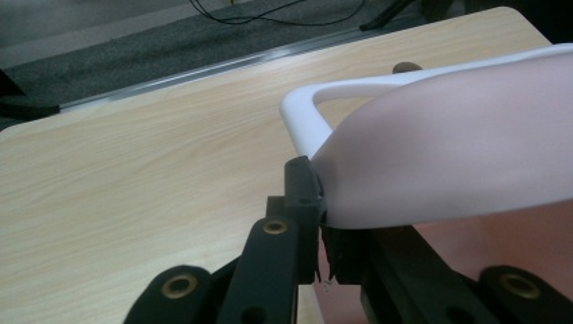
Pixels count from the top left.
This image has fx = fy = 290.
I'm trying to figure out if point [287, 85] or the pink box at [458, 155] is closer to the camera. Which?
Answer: It's the pink box at [458, 155].
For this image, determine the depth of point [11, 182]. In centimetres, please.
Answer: 33.3 centimetres from the camera.
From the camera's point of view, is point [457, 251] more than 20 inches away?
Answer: Nope.
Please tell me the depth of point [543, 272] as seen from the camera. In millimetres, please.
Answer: It's 260 millimetres away.
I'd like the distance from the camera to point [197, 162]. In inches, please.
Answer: Close to 13.9 inches.
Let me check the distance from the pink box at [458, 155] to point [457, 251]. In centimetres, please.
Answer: That's roughly 31.7 centimetres.
